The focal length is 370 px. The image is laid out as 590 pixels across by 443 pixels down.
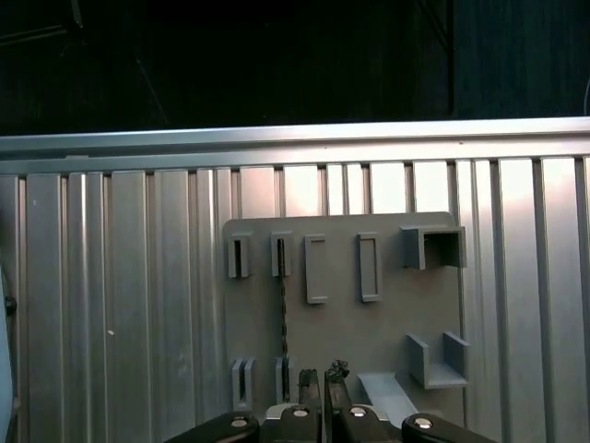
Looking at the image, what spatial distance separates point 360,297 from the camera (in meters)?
0.324

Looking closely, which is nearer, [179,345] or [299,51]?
[179,345]

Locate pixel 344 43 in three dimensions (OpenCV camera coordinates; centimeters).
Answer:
(15.4, -55.4, 110.2)

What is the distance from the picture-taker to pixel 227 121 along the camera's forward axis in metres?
1.088

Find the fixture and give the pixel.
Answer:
[386,323]

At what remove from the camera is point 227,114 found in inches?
42.88

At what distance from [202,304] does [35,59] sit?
1194 millimetres

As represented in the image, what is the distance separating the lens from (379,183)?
13.14 inches

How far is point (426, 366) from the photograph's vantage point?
28.6 centimetres

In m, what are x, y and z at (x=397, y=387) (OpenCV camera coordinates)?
(0.086, 0.133, 0.300)

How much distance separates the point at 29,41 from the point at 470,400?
1432 millimetres

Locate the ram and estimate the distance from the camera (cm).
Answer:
[281,314], 32.5 cm

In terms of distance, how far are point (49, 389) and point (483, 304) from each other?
15.84 inches

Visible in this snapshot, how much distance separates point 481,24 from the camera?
1.108 meters

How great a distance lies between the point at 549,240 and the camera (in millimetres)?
331

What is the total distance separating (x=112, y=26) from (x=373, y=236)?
118.3 cm

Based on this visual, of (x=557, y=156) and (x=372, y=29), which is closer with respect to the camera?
(x=557, y=156)

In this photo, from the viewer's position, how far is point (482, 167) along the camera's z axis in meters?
0.334
